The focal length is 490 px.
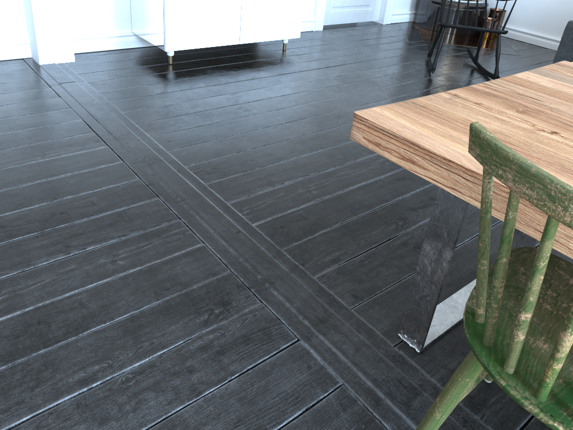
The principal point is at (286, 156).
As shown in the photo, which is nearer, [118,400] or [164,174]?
[118,400]

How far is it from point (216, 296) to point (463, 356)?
74 centimetres

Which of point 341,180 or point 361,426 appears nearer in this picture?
point 361,426

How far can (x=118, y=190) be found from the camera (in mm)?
1988

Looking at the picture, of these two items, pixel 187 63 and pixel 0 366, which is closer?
pixel 0 366

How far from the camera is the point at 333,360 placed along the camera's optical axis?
134 centimetres

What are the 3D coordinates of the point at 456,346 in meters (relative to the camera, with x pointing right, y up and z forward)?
(0.49, -0.55, 1.43)

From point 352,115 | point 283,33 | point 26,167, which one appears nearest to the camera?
point 26,167

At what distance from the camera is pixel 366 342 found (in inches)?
55.2

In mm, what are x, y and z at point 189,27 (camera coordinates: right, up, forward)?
(-664, 878, 3370)

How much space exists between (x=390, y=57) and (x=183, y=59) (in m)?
1.77

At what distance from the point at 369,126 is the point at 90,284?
1.02 metres

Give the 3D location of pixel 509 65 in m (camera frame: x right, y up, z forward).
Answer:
(1.99, 0.81, 4.40)

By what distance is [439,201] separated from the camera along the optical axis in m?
1.23

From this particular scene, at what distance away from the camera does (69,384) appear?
1198 millimetres

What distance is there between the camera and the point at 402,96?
11.0 ft

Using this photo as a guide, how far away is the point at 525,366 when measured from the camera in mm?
824

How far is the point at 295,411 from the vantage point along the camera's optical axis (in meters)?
1.20

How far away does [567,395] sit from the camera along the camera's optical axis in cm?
78

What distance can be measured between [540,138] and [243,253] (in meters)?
1.03

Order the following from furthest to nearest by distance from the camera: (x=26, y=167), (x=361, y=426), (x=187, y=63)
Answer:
(x=187, y=63)
(x=26, y=167)
(x=361, y=426)

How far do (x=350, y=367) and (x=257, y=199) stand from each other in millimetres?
851

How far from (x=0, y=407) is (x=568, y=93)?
5.26 ft
